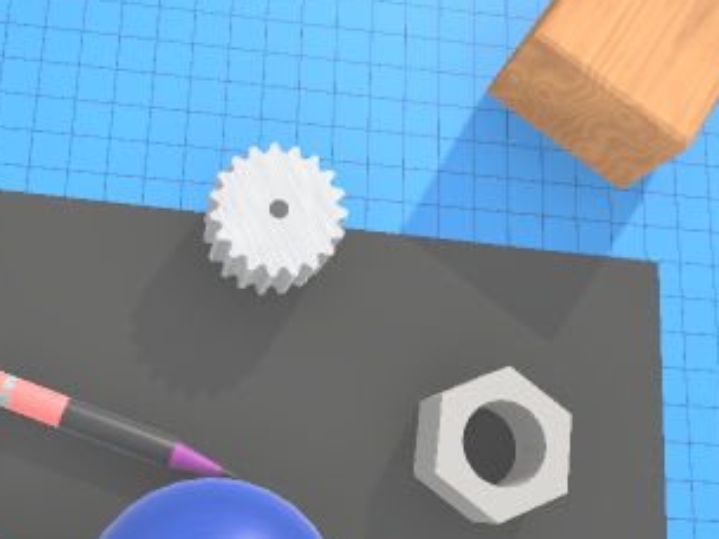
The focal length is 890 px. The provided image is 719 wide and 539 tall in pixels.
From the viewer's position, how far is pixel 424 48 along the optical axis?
12.03 inches

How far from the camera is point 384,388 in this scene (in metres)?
0.272

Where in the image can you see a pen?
(55, 410)

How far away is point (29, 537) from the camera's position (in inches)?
9.31

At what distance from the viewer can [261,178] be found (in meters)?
0.254

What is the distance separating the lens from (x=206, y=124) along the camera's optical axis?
28.0 centimetres

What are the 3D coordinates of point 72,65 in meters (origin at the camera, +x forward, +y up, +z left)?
(0.274, 0.065, 0.091)

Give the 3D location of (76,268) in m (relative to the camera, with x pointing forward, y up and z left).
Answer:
(0.258, 0.000, 0.085)

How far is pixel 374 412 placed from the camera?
270mm

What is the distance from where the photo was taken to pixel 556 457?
0.848ft

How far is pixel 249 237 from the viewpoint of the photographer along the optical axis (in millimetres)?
249

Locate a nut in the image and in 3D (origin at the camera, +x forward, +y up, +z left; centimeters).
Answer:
(528, 431), at (26.8, -4.8, -4.9)

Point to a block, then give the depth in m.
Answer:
[632,53], 0.275 m

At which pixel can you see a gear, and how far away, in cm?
[273, 237], 25.1 cm
